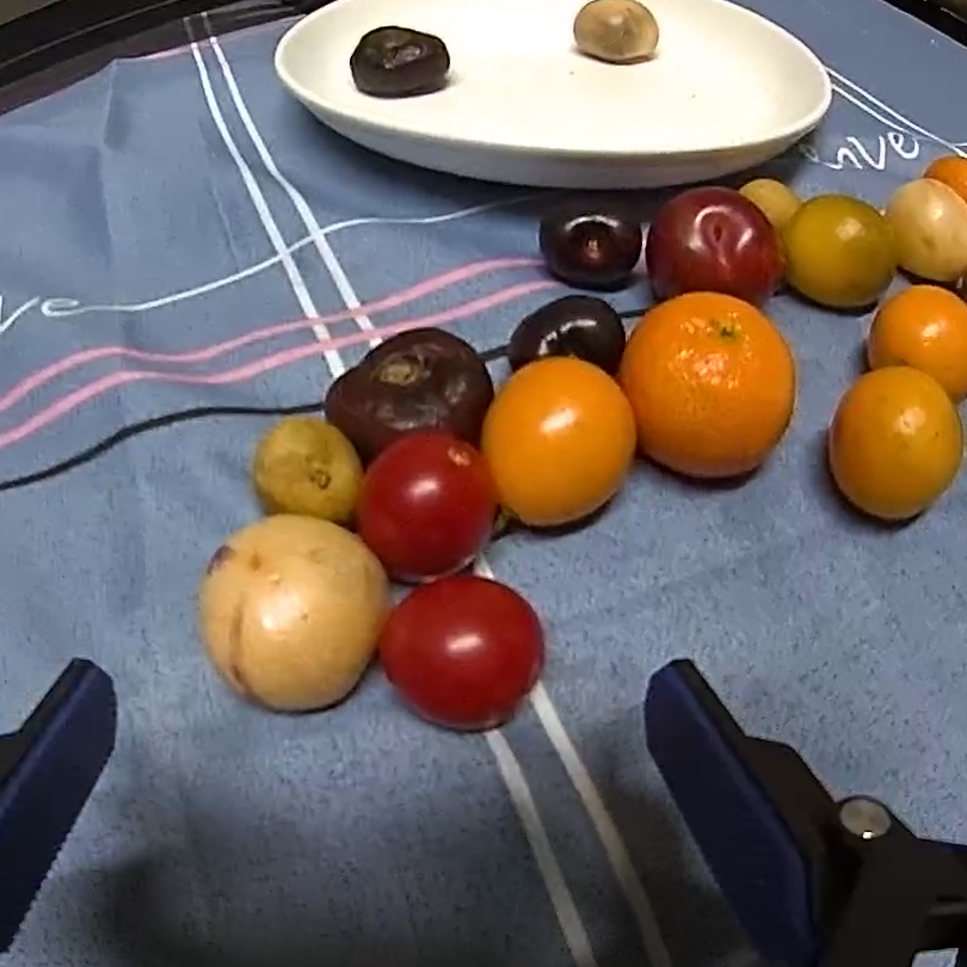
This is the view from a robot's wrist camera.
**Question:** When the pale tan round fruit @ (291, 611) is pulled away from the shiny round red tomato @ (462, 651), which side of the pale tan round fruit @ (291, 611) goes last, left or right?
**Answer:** right

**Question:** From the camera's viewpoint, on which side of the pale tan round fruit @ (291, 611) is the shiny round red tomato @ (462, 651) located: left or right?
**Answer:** right

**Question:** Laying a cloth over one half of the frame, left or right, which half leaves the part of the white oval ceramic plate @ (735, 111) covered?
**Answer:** right

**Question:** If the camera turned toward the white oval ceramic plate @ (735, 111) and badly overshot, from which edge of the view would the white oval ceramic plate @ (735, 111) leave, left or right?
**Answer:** left

